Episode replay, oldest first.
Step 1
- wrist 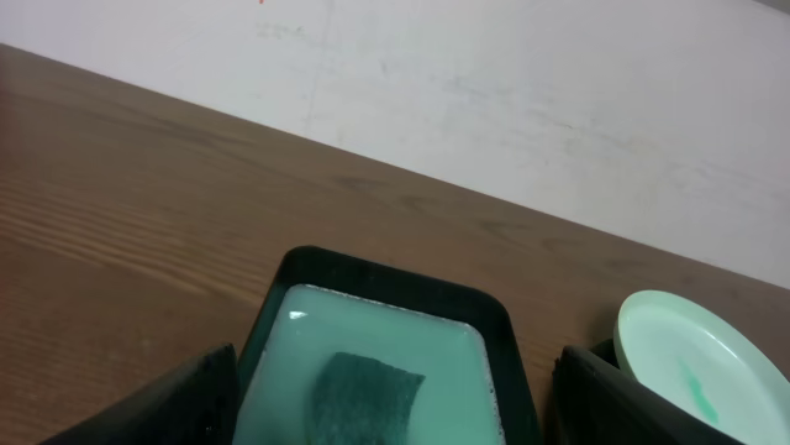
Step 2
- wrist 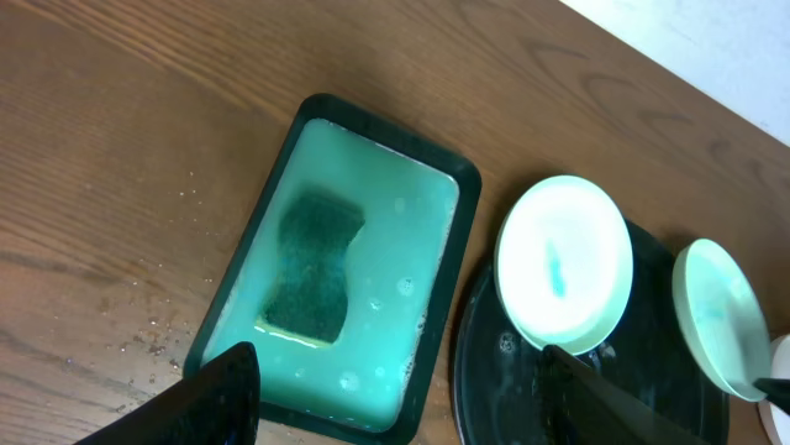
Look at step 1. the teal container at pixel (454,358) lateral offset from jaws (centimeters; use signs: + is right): 4.6
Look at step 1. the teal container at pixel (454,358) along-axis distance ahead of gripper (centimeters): 16.4
